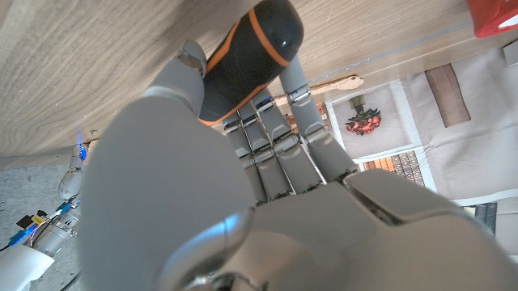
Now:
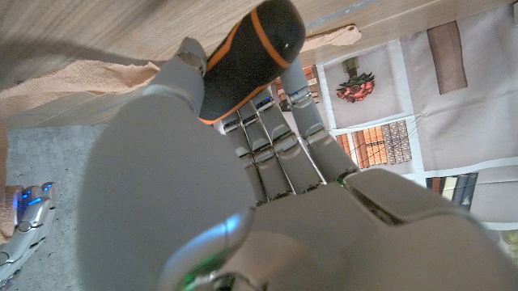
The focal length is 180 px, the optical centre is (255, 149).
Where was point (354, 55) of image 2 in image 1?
[359, 93]
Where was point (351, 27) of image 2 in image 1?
[353, 77]
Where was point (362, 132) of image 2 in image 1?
[373, 162]
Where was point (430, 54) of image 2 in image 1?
[430, 92]
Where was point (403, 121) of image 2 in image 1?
[412, 152]
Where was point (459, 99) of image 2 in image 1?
[465, 131]
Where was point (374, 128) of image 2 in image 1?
[384, 159]
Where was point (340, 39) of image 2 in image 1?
[344, 85]
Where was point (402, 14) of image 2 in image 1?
[397, 65]
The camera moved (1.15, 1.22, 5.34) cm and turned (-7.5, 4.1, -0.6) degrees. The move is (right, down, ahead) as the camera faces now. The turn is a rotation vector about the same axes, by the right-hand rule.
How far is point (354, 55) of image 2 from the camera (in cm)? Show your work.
Same point in image 1: (359, 93)
Lens distortion: small, but non-square pixels can throw off triangulation
Depth ≈ 49.7 cm
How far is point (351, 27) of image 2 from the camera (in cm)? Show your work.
Same point in image 1: (353, 77)
Lens distortion: small, but non-square pixels can throw off triangulation
Depth ≈ 33.0 cm
